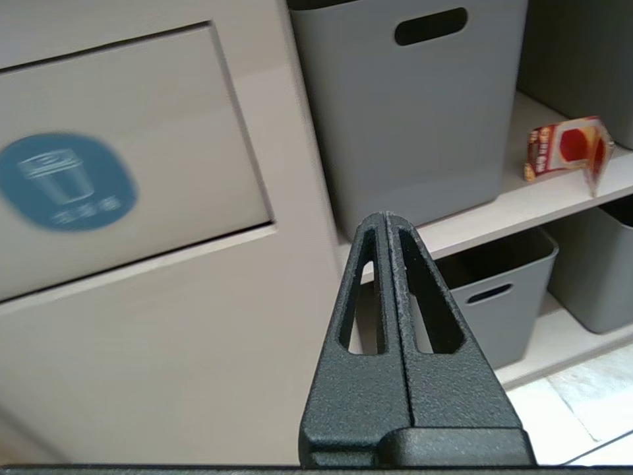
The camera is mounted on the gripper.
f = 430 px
i need the depth for the round blue sticker at pixel column 62, row 181
In cm, please. Answer in JSON. -> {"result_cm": 37.3}
i need the depth for the surface at column 461, row 150
In cm, please. Answer in JSON. -> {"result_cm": 51.9}
i need the depth for the carton at pixel column 568, row 148
In cm, please. Answer in JSON. -> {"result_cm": 60.4}
i need the depth for the surface at column 511, row 185
In cm, please. Answer in JSON. -> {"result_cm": 62.3}
